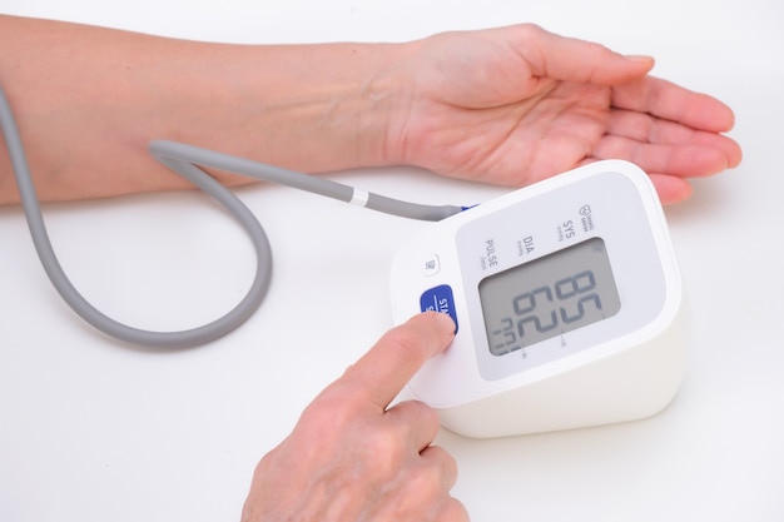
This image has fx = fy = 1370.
The camera is separated from the blood pressure monitor by sixty centimetres.
To fit around the blood pressure monitor, the fingers should spread eleven centimetres.
